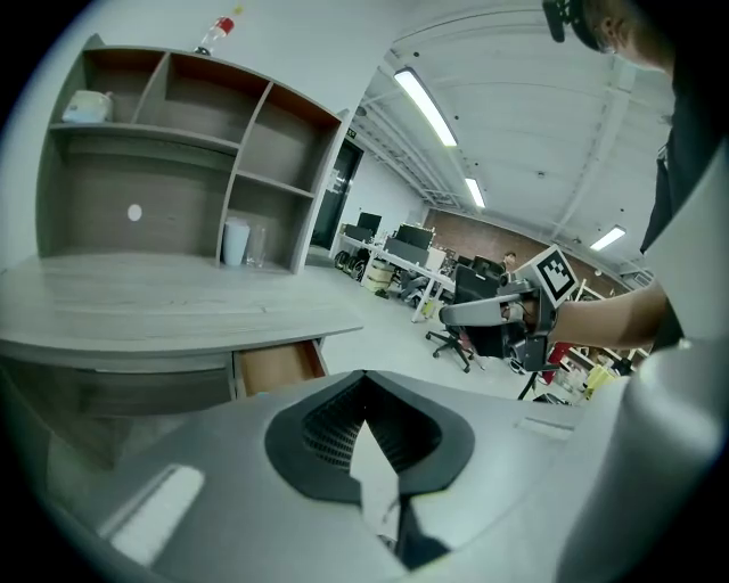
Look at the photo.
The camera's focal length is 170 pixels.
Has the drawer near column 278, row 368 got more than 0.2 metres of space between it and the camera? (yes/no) yes
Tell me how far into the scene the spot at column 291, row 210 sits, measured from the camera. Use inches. Looks like 23.2 inches.
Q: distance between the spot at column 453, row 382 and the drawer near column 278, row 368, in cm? It comes to 165.5 centimetres.
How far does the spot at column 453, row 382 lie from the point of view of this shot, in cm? Looks like 140.4 centimetres.
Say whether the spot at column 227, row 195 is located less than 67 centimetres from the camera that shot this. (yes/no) yes
